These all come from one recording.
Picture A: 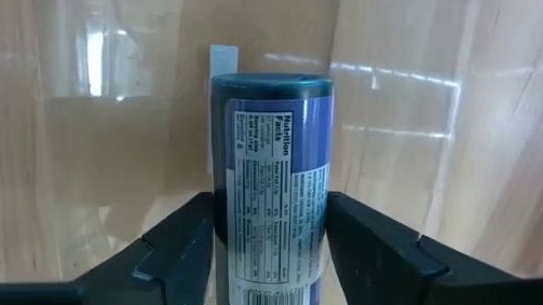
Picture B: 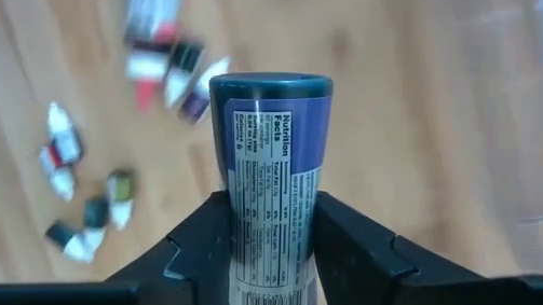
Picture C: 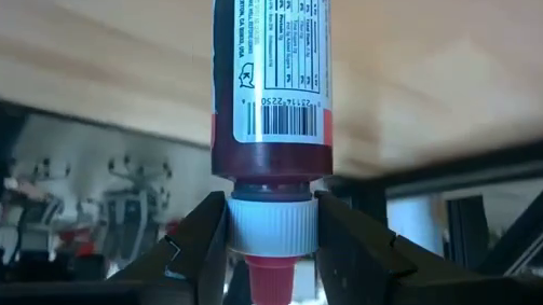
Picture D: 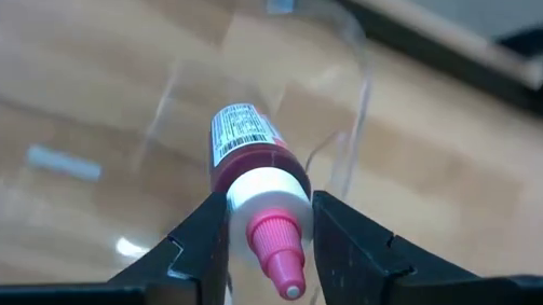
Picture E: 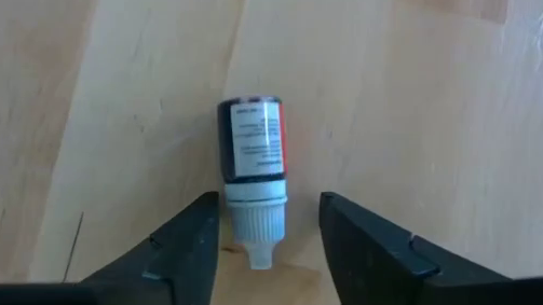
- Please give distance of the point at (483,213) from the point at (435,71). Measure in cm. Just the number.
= 4.9
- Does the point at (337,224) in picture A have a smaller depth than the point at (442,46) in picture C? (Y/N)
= Y.
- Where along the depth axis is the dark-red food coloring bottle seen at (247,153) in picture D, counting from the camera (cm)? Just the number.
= 11.2
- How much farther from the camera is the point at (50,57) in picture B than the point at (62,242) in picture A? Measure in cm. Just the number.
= 16.2
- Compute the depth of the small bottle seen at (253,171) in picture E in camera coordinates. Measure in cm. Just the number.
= 9.3
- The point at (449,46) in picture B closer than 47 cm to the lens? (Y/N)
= Y.
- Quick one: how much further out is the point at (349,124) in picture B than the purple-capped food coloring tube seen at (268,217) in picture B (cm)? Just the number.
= 15.9
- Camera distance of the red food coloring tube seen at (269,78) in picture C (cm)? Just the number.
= 8.6
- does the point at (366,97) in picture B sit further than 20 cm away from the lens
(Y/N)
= Y.
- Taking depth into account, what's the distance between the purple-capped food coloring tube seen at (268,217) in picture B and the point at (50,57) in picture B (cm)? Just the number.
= 28.0
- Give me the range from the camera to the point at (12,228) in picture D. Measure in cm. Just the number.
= 20.4
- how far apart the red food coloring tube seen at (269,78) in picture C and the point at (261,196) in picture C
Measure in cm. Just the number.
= 2.9
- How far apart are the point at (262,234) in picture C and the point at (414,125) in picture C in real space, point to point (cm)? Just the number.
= 23.7
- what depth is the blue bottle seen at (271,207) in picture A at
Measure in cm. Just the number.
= 8.7
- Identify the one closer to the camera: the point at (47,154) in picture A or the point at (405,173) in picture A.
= point at (47,154) in picture A
